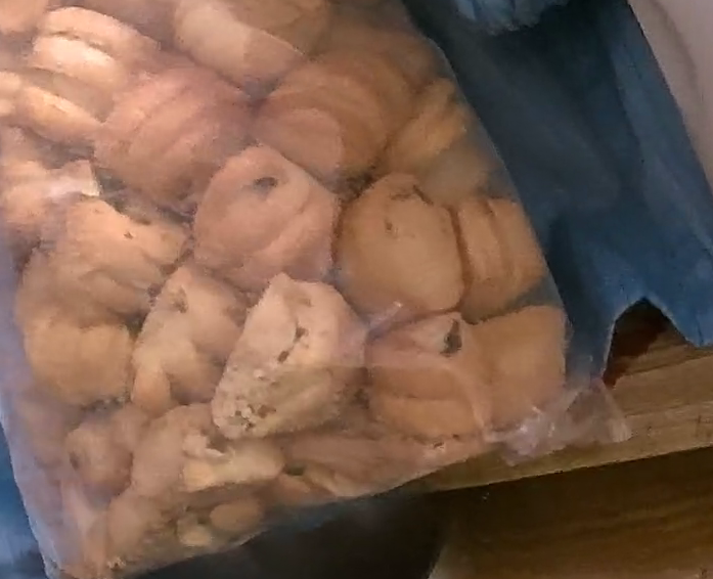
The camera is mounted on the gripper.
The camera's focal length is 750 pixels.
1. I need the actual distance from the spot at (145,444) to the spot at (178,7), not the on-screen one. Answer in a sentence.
distance from the spot at (145,444) to the spot at (178,7) is roughly 9.0 cm
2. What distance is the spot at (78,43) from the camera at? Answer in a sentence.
The distance from the camera to the spot at (78,43) is 14.3 cm.
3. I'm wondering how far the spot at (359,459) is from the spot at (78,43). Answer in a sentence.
The distance from the spot at (78,43) to the spot at (359,459) is 10.2 cm.
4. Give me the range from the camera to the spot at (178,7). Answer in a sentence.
Looking through the camera, the spot at (178,7) is about 14.3 cm away.
